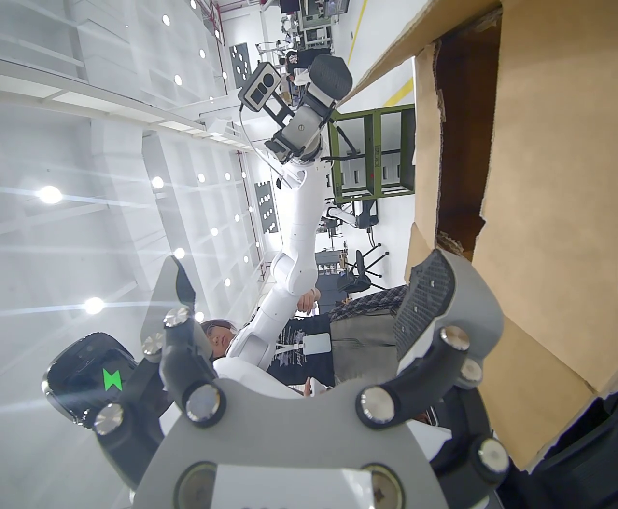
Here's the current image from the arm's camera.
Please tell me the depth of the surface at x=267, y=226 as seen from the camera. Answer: 698.7cm.
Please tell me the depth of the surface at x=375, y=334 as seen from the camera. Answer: 87.9cm.
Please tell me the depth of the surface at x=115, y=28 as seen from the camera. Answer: 330.6cm.
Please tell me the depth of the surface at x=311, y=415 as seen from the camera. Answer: 5.6cm.
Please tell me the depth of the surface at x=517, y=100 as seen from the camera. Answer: 13.8cm.
